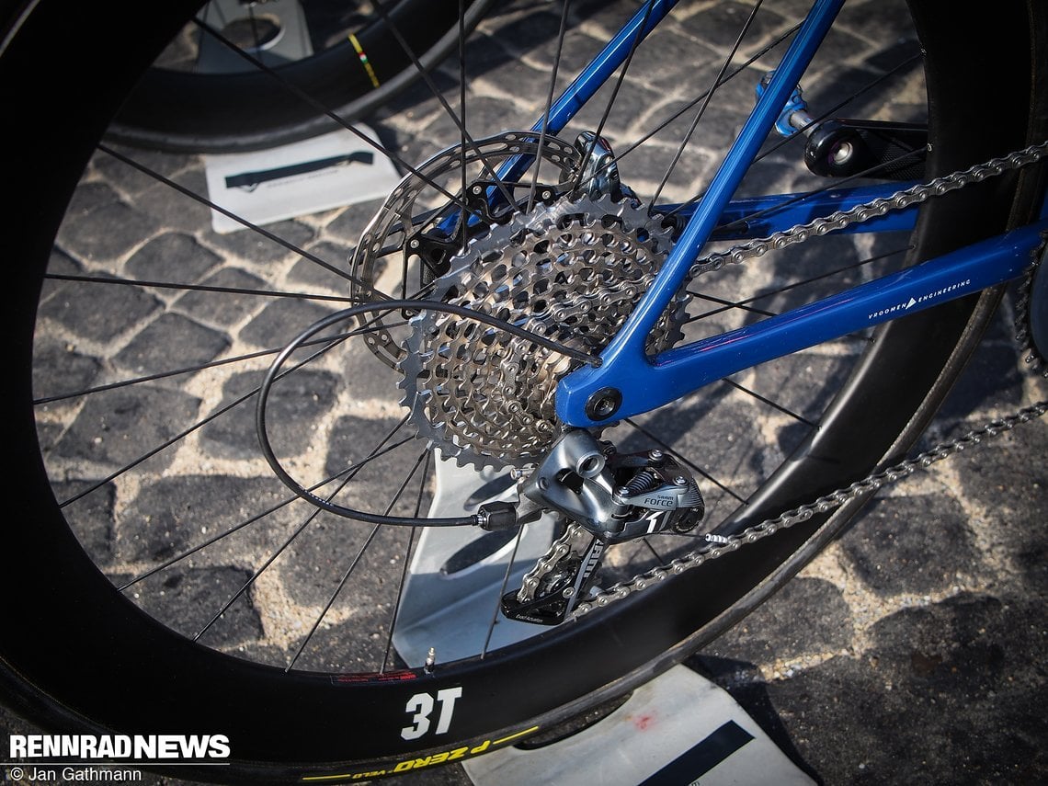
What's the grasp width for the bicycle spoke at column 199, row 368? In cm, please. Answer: 0.2
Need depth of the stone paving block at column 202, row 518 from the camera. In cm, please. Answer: 104.0
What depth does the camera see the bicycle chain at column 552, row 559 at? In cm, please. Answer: 84.3
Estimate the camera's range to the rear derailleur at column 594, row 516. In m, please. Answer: 0.788
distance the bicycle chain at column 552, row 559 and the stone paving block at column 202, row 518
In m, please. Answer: 0.310
